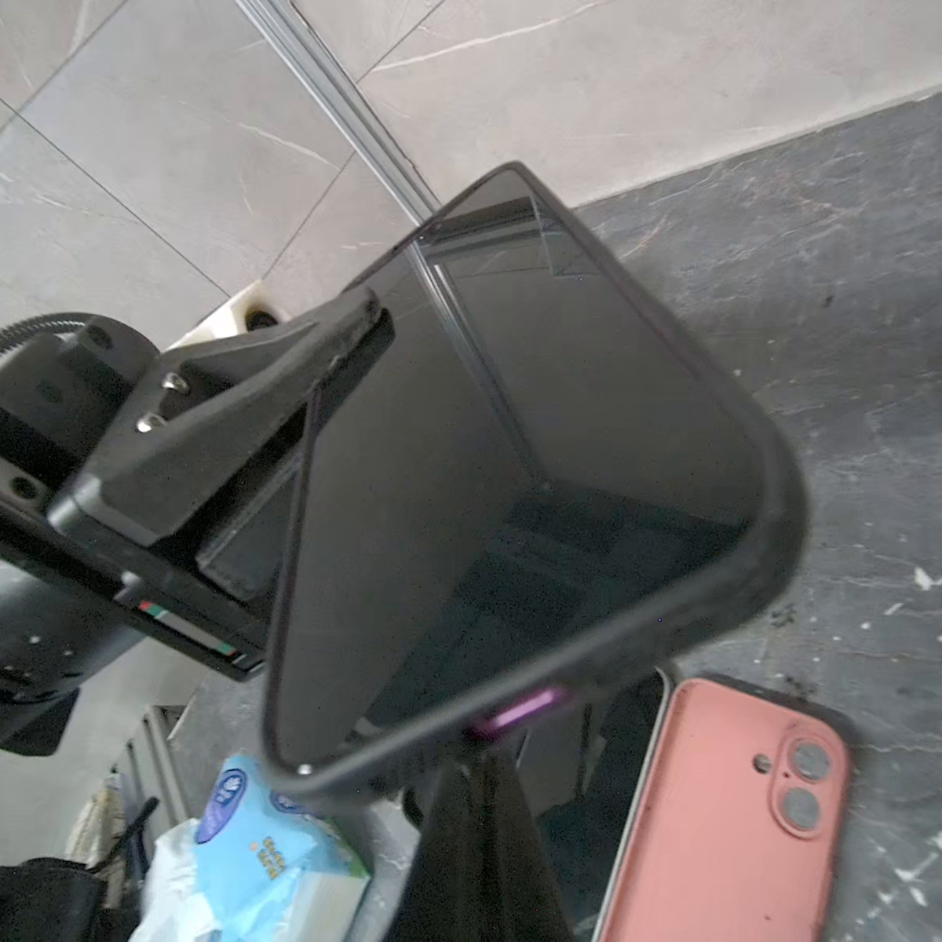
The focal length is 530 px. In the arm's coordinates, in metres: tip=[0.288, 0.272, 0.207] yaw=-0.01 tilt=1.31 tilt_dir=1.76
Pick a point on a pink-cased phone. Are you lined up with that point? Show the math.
Pink-cased phone: at (724, 874)
Where the gripper would land if it went straight down: (786, 912)
Error right in the image ≈ -0.020 m
Error up in the image ≈ 0.013 m
Image right, in the arm's axes = (cos(yaw), sin(yaw)) = (cos(-0.01), sin(-0.01)) = (1.000, -0.010)
Image up, in the arm's axes = (-sin(yaw), cos(yaw)) = (0.010, 1.000)
Move = error right × image right + error up × image up = -0.020 × (1.000, -0.010) + 0.013 × (0.010, 1.000) = (-0.020, 0.013) m
Goal = tip + move = (0.288, 0.272) + (-0.020, 0.013) = (0.268, 0.285) m
Length of the move = √((-0.020)² + 0.013²) = 0.024 m
Lined up (within 0.02 m)? 0.024 ≥ 0.02, so no
